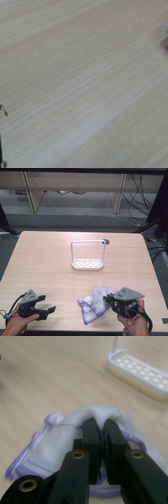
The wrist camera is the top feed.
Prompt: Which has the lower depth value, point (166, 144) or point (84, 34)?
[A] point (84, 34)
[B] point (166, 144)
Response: B

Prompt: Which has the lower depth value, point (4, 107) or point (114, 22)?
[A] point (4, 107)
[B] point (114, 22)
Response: A

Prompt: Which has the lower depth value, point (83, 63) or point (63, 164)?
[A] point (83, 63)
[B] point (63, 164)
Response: B

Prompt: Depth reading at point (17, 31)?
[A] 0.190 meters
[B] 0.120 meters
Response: A

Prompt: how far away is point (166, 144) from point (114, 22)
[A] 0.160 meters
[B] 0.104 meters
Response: B

